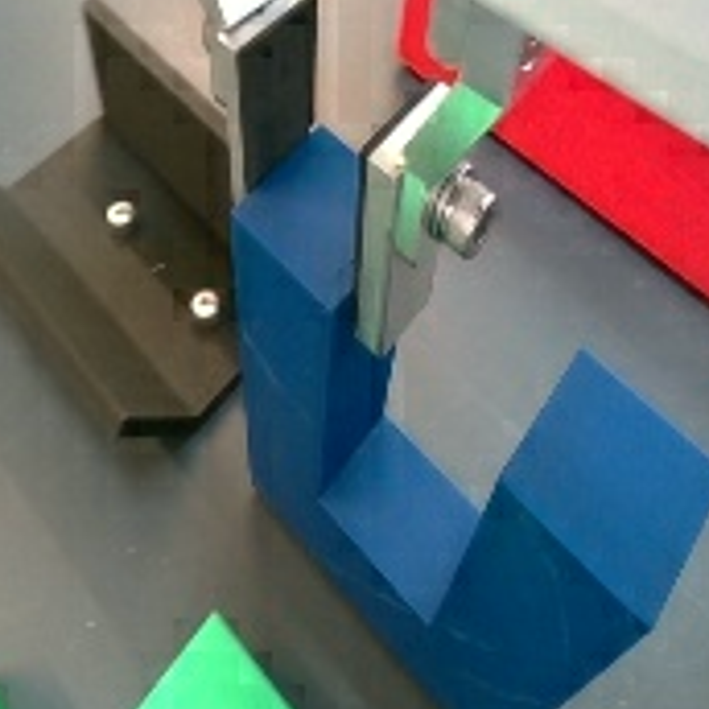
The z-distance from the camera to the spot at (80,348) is 19.9 cm.
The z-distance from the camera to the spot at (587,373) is 13.1 cm.
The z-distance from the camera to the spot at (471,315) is 26.6 cm.
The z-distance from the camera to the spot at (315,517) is 19.5 cm.
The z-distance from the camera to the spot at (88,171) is 26.9 cm.
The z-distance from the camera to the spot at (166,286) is 24.7 cm.
